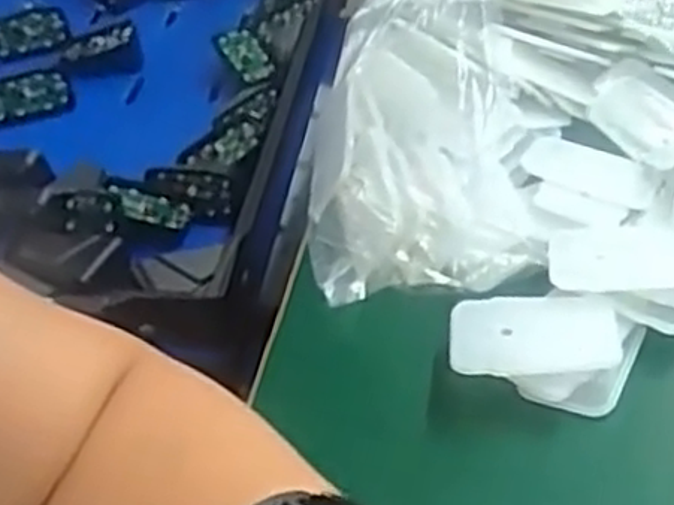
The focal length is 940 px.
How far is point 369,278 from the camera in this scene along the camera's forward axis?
44.7 centimetres

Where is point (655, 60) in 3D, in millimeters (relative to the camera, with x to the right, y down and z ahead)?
(176, -107, 501)

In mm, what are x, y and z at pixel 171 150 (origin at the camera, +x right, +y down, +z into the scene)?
(-127, -85, 826)

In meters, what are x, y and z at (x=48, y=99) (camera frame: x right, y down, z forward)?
(-0.230, -0.132, 0.875)

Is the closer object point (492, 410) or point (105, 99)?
point (492, 410)

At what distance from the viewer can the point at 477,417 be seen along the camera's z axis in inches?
15.39

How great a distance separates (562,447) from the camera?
0.375m

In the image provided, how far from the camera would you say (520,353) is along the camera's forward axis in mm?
382

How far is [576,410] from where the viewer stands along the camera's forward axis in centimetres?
38.0

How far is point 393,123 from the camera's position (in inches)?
18.45

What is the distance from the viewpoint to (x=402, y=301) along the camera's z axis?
17.13 inches

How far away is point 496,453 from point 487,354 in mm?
38

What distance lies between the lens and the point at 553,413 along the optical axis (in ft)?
1.260

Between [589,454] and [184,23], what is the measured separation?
0.741 m

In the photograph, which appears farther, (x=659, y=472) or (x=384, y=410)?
(x=384, y=410)

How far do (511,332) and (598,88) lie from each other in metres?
0.181

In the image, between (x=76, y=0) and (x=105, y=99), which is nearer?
(x=105, y=99)

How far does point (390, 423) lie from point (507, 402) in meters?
0.048

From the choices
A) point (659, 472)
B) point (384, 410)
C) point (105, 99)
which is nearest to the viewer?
point (659, 472)

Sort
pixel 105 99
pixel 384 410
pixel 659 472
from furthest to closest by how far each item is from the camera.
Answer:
1. pixel 105 99
2. pixel 384 410
3. pixel 659 472

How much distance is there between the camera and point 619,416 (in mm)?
377

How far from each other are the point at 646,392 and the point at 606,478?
4.2 cm

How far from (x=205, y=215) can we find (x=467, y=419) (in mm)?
399
